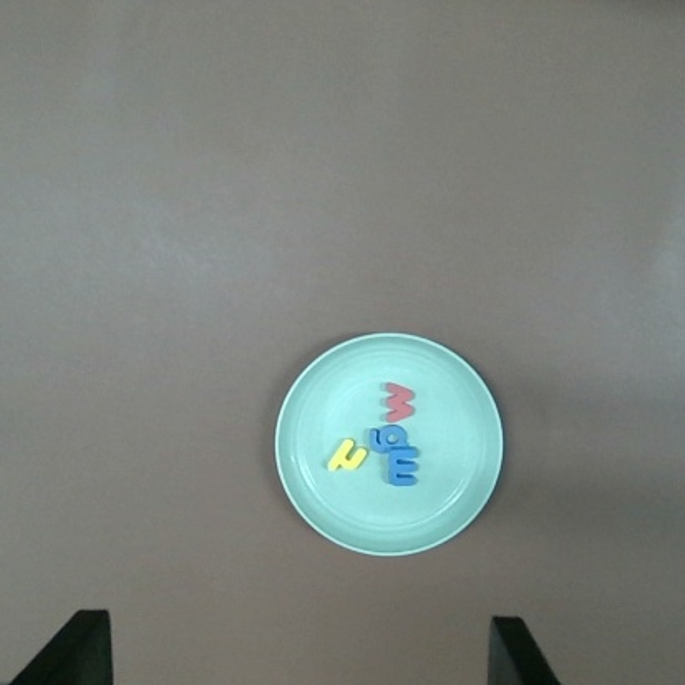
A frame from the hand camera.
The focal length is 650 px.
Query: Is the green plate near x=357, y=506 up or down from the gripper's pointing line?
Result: down
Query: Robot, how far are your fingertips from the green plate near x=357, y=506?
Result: about 43.3 centimeters
